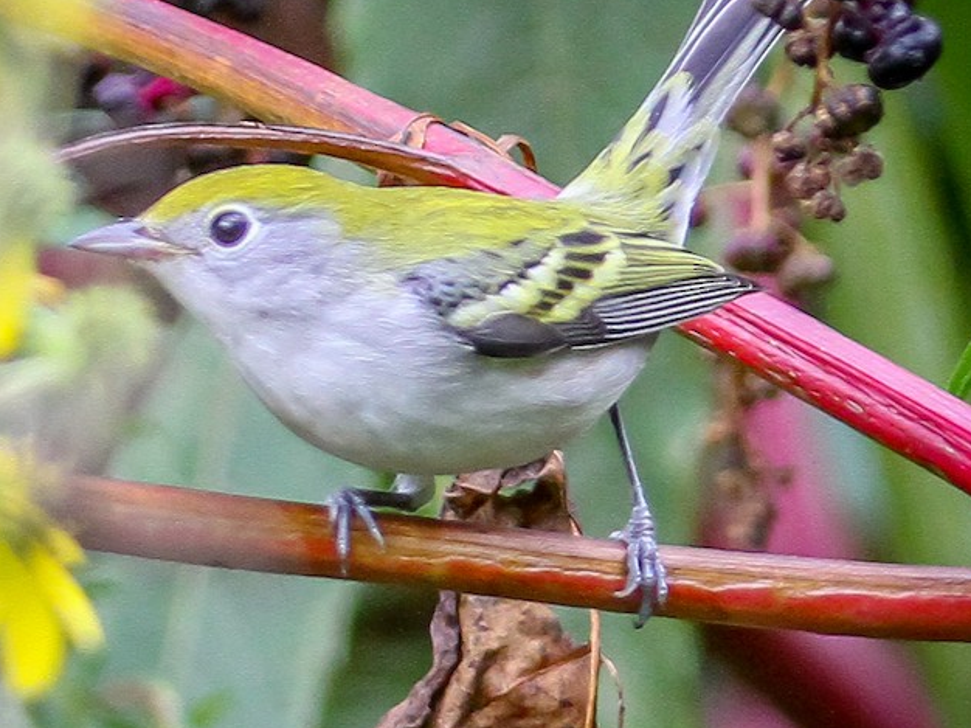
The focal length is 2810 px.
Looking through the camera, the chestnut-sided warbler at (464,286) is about 0.435m away.
